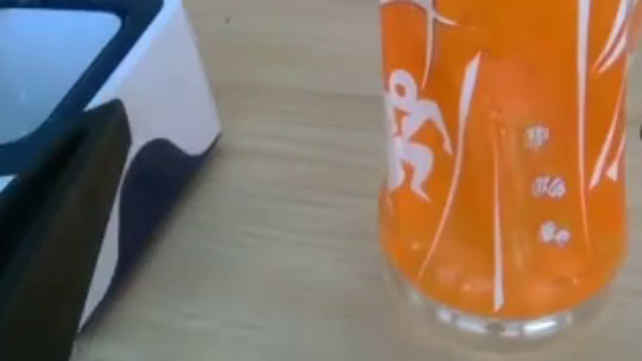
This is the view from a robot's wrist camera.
Measured from the camera, the farther of point column 356, row 321 and point column 484, row 74 is point column 356, row 321.
The real-world distance between point column 356, row 321 and point column 484, row 74 is approximately 10cm.
Point column 59, row 88 lies at roughly 22cm from the camera.
The camera is separated from point column 324, row 41 by 35cm.
Seen from the camera, point column 31, row 293 lies at a depth of 8cm.
The segment joining point column 31, row 293 and point column 59, row 88 has a length of 16cm.
Point column 177, row 209 lies at a distance from point column 9, row 163 of about 8cm.
